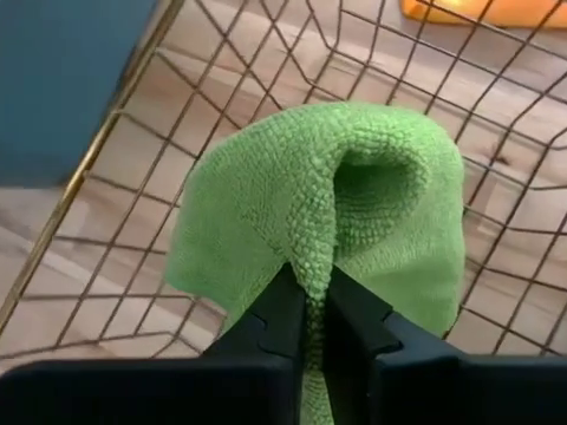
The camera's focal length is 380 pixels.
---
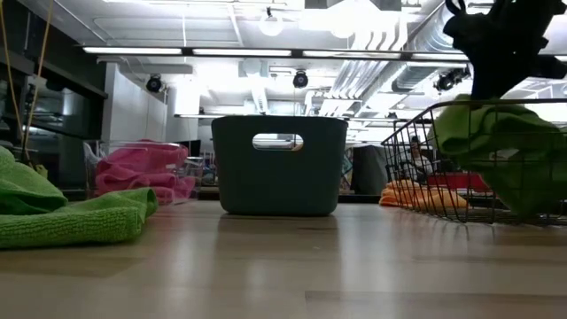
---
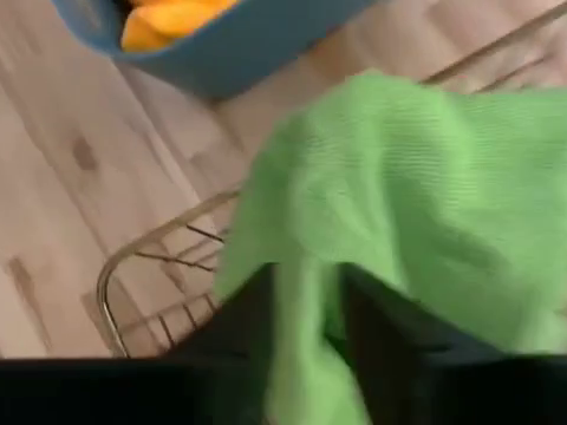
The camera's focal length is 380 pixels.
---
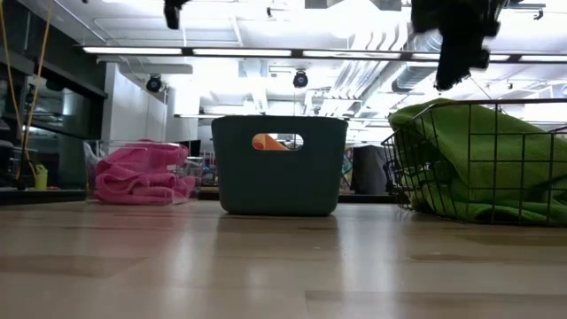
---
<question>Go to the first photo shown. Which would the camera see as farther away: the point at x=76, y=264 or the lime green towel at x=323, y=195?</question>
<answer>the point at x=76, y=264</answer>
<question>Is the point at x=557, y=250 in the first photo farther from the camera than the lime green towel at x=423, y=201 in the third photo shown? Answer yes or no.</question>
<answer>yes</answer>
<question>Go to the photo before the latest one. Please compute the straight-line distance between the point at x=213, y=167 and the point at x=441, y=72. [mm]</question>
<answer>188 mm</answer>
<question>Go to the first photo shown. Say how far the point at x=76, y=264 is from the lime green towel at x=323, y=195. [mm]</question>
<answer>258 mm</answer>
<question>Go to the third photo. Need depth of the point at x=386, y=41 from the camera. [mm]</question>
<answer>297 mm</answer>
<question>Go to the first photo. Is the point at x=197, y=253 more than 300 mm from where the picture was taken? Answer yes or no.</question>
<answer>no</answer>
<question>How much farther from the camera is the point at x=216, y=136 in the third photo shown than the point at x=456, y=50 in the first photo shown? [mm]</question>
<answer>53 mm</answer>
